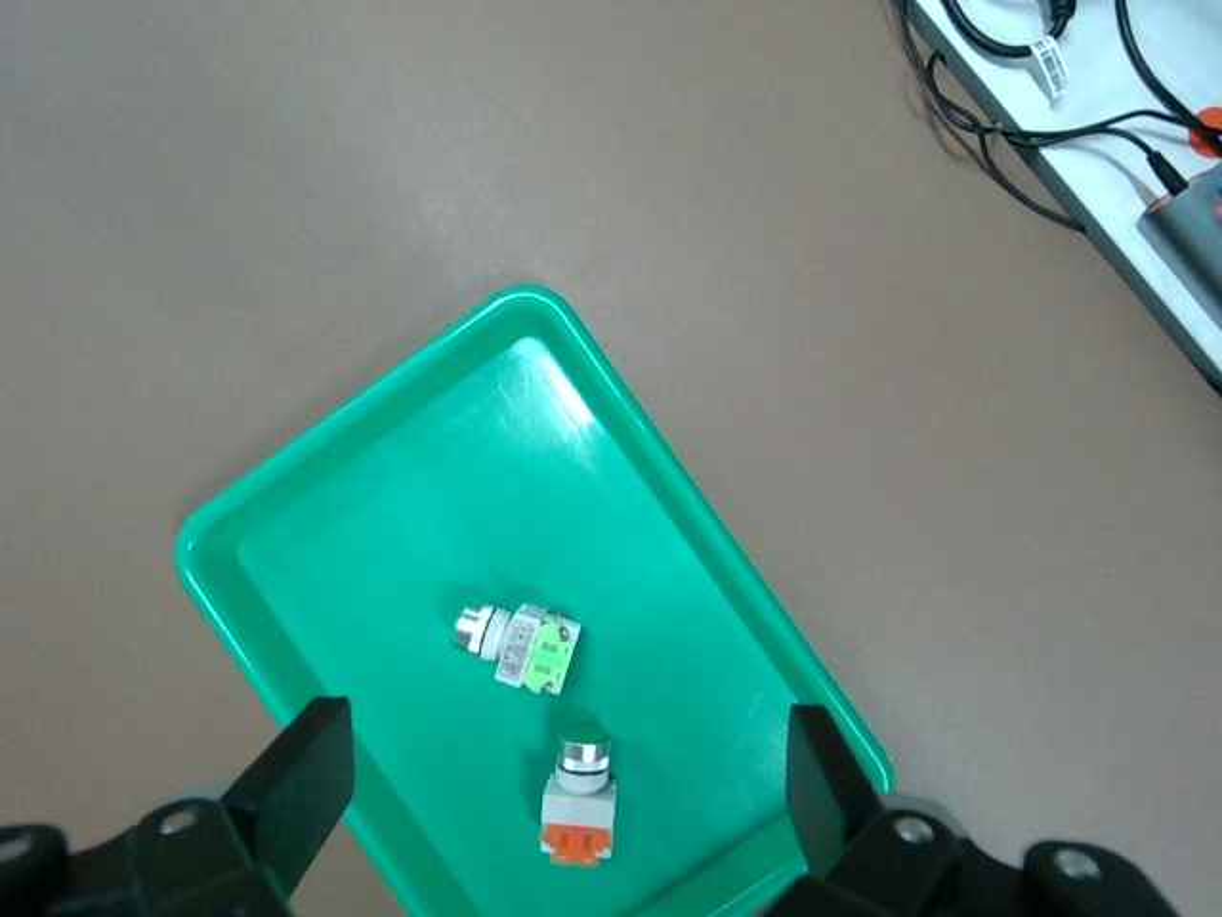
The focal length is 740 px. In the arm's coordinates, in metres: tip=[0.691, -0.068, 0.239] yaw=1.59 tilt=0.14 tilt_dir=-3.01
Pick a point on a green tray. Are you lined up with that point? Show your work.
Green tray: at (499, 472)
Where the gripper would land: (606, 601)
Gap right in the picture ≈ -0.058 m
Gap up in the picture ≈ 0.071 m
Picture right, in the arm's axes = (cos(yaw), sin(yaw)) = (cos(1.59), sin(1.59)) = (-0.019, 1.000)
Picture up, in the arm's axes = (-sin(yaw), cos(yaw)) = (-1.000, -0.019)
Move = gap right × picture right + gap up × picture up = -0.058 × (-0.019, 1.000) + 0.071 × (-1.000, -0.019) = (-0.070, -0.059) m
Target = tip + move = (0.691, -0.068) + (-0.070, -0.059) = (0.621, -0.127) m
Distance to move = √((-0.070)² + (-0.059)²) = 0.092 m
Lined up (within 0.02 m)? 0.092 ≥ 0.02, so no
